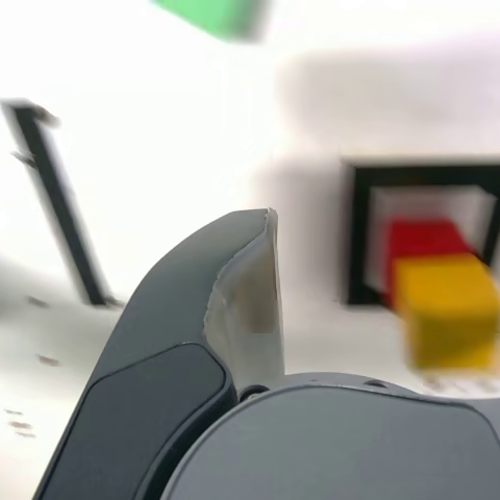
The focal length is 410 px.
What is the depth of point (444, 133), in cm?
21.2
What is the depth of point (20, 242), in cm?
28.0
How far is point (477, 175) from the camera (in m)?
0.22
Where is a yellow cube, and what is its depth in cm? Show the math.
Position in the image: (450, 302)
Edge pixels: (448, 256), (453, 369)
Span in the image = sqrt((453 - 448)^2 + (369 - 256)^2) = 113 px
Physical span: about 5.9 cm
Depth = focal length * physical span / span in the image = 410 * 5.9 / 113 = 21.4 cm
